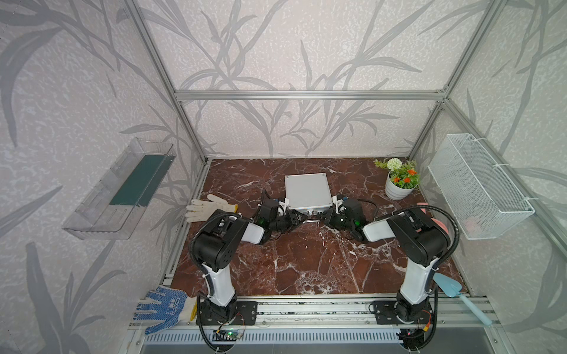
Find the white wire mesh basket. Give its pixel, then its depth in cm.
(491, 209), 61.9 cm
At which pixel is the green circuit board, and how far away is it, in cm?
(234, 334), 71.2 cm
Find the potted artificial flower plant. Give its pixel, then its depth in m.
(403, 178), 0.942 m
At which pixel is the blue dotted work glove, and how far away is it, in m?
(167, 306), 0.765 m
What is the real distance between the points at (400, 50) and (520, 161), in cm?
55.8
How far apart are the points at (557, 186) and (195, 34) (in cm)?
121.4
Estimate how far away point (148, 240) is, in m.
0.826
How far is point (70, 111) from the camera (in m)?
0.543
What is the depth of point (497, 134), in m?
0.743
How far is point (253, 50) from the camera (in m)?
0.845
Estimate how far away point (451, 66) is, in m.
0.887
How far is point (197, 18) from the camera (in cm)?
76.0
